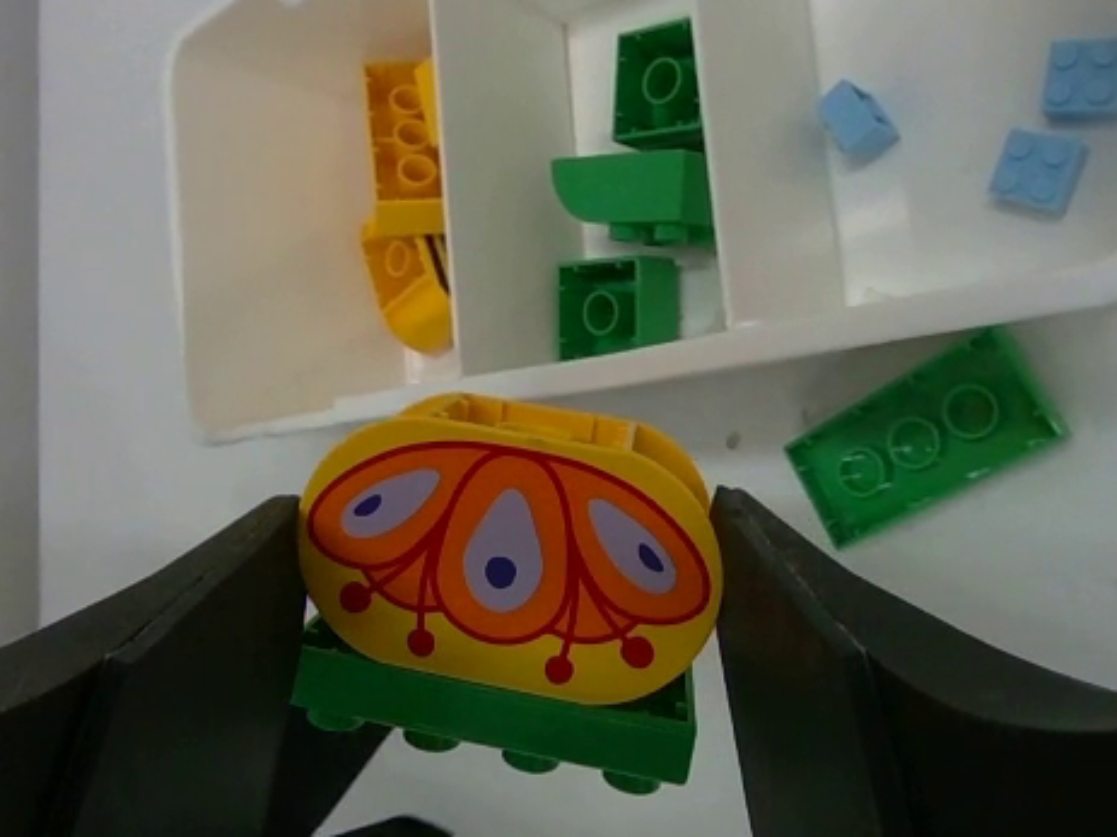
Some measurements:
Q1. Two claims: the light blue brick seen at [1036, 177] is to the left of the green brick seen at [618, 305], or the light blue brick seen at [1036, 177] is to the right of the green brick seen at [618, 305], from the camera's view. Which direction appears in the false claim: left or right?
A1. left

Q2. Where would you grab the light blue lego seen at [1089, 80], its right or left side, to pull it in toward the middle of the image?
A2. left

Q3. To pan the camera from the green brick seen at [618, 305] toward the light blue lego seen at [1089, 80], which way should it not turn, left or right?
A3. left

